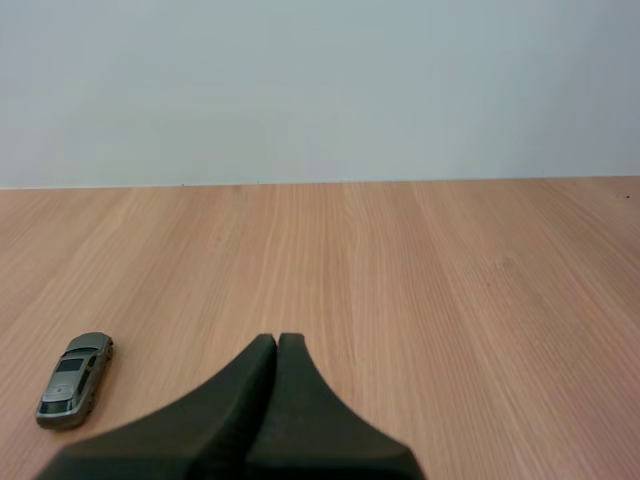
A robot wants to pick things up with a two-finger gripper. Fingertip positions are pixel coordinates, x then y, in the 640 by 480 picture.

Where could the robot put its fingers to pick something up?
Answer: [[45, 386], [119, 376]]

